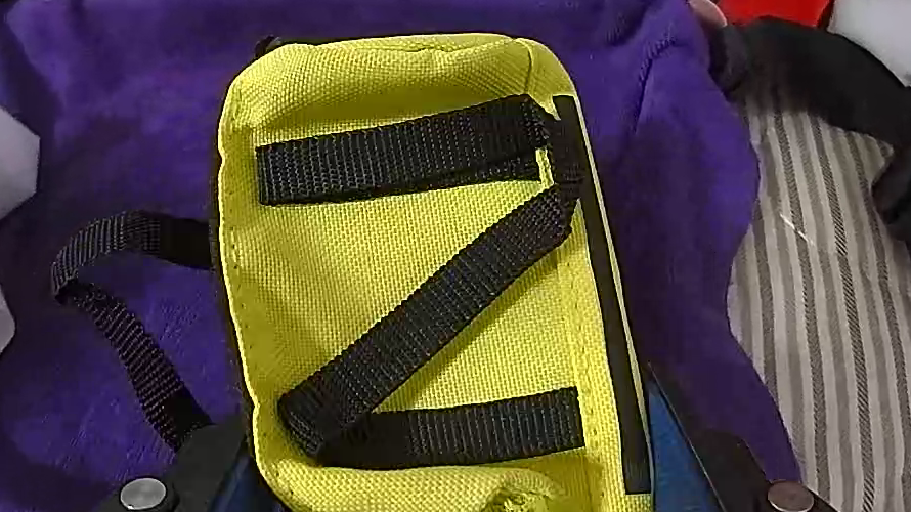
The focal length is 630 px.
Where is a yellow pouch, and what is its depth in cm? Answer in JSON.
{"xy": [417, 249], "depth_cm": 10.6}
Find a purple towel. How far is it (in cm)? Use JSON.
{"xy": [122, 74], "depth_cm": 24.4}
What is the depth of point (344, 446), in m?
0.093
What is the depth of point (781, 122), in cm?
22.0
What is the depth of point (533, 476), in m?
0.087
